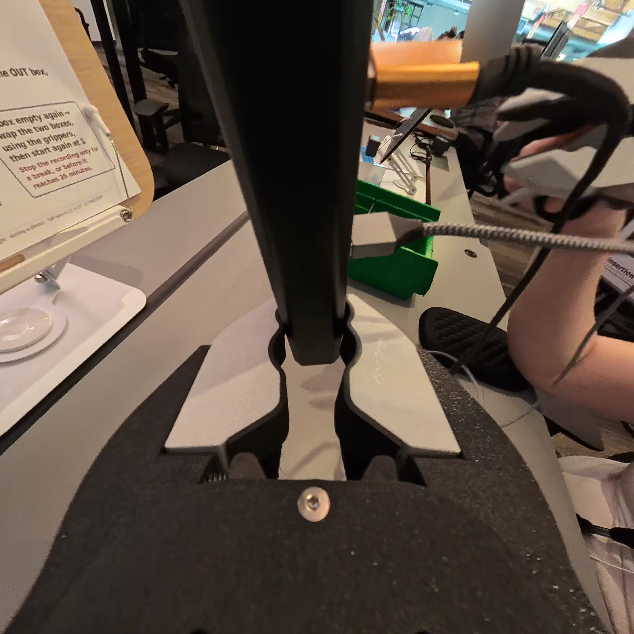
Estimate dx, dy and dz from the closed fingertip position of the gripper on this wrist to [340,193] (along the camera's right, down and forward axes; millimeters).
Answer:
(6, -16, -91)

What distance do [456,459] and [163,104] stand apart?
1591mm

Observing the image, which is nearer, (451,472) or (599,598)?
(451,472)

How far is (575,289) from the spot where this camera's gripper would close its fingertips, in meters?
0.379

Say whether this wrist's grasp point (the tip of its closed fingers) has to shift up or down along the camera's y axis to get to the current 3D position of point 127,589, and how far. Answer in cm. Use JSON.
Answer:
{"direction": "down", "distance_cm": 4.9}

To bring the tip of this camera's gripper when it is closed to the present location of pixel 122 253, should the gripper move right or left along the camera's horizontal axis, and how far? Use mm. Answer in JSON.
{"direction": "left", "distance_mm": 308}

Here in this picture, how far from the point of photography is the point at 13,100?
0.196 m

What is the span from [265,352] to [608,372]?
51.1 cm

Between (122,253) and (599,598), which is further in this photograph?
(122,253)

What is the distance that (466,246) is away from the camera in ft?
2.340

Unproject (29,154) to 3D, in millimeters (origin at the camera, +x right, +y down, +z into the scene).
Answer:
(-223, -126, 206)

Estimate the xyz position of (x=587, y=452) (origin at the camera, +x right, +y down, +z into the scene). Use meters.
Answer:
(1.226, 0.614, 1.205)

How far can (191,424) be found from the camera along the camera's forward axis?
0.067 metres

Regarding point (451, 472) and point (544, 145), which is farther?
point (544, 145)

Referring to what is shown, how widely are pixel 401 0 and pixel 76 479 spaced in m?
6.510

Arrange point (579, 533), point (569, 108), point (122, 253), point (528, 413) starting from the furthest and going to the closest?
1. point (122, 253)
2. point (528, 413)
3. point (579, 533)
4. point (569, 108)

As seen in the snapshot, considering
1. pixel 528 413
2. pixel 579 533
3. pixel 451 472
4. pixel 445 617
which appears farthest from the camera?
pixel 528 413

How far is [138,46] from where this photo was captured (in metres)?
1.997

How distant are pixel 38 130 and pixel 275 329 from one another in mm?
275

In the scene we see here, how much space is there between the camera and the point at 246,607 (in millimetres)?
38

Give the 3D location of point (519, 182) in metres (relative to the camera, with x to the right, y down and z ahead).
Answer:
(0.122, -0.081, 0.160)

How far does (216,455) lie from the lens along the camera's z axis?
62 mm

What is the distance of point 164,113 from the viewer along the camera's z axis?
7.928 ft

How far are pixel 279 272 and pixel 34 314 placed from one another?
39.8cm

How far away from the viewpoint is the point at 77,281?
0.364 meters

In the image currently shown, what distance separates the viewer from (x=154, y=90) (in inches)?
125.63

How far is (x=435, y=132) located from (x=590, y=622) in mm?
2017
